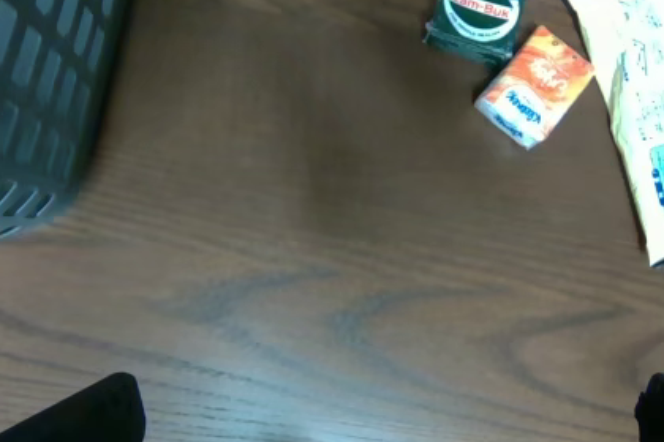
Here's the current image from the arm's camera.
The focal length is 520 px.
* **the small orange packet lateral offset from jaws:** 0.103 m right
* **approach-axis distance from the gripper tips to the small orange packet:** 0.291 m
